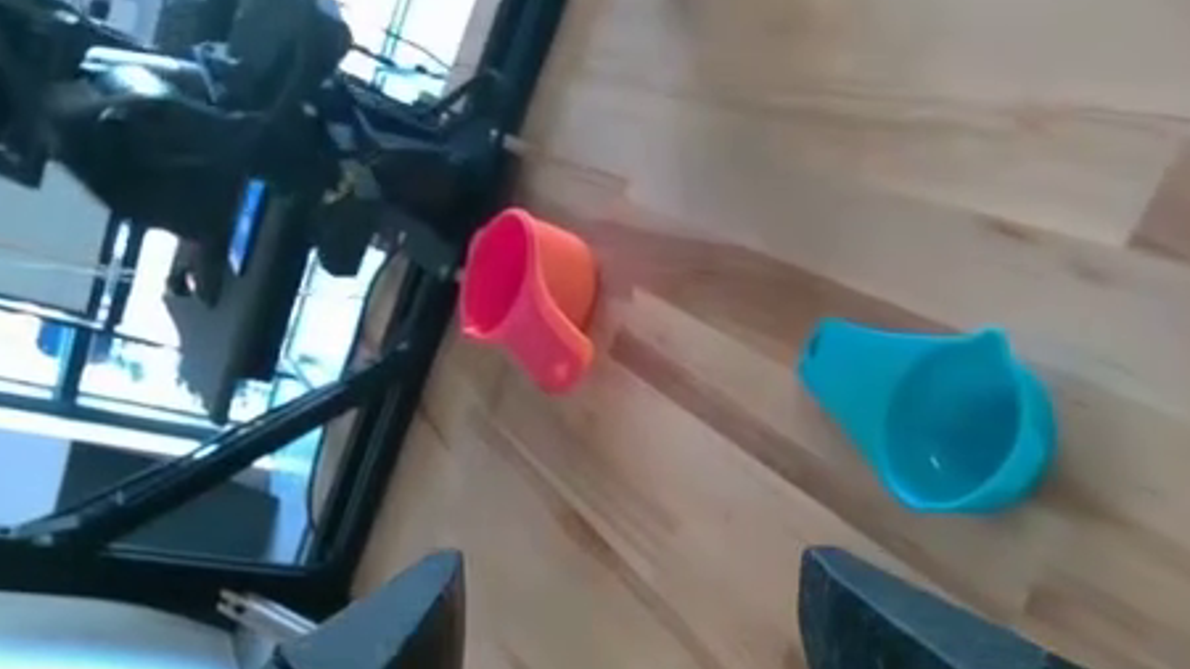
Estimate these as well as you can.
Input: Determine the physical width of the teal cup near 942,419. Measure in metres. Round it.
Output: 0.06 m
